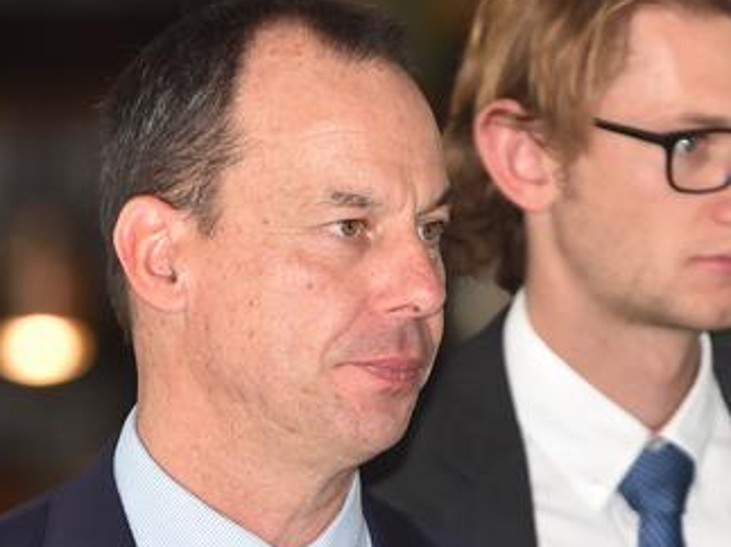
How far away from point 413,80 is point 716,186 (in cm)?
98

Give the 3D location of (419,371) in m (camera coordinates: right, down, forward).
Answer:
(0.04, 0.08, 3.86)

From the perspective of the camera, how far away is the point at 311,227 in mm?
3871

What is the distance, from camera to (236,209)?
394cm

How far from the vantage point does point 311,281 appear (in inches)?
151

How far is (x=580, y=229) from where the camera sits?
5.17 meters

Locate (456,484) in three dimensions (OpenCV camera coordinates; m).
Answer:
(0.09, 0.21, 5.09)

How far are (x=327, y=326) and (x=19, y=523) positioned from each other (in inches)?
12.2

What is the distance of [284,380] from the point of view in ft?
12.7

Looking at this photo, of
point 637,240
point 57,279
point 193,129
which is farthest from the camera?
point 57,279

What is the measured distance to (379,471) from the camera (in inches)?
205

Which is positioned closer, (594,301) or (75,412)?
(594,301)

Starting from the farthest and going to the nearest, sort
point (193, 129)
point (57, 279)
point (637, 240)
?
point (57, 279) > point (637, 240) > point (193, 129)

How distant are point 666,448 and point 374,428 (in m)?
1.39

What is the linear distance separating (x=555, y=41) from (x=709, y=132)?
0.30 meters

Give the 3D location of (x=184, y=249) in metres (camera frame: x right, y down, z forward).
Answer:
(-0.14, -0.02, 4.01)

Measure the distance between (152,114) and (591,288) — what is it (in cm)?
109

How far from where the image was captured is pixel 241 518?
3954 mm

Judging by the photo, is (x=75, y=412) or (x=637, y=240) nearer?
(x=637, y=240)

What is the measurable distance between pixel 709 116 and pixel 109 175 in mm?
1027

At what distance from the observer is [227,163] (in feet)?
13.0

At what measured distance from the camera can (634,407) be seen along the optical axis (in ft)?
17.0
